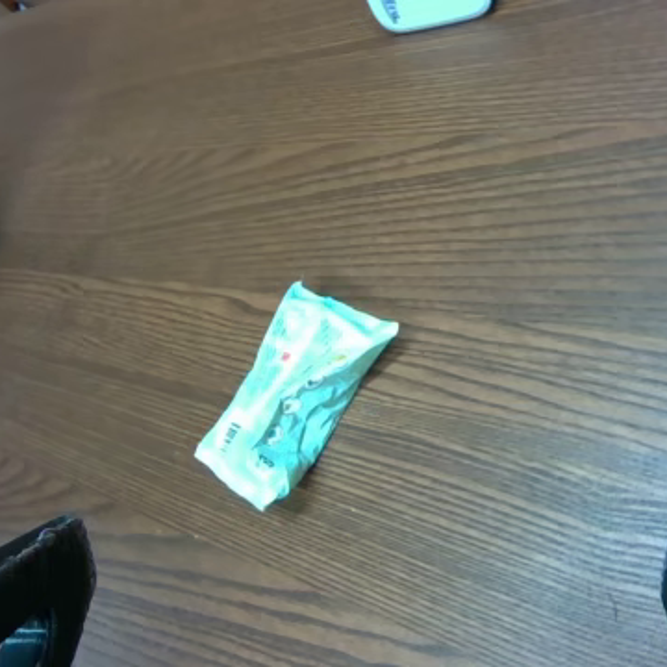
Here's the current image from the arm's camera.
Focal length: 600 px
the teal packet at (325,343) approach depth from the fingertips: 22.8 cm
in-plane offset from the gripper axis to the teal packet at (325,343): 2.9 cm to the left and 7.4 cm down
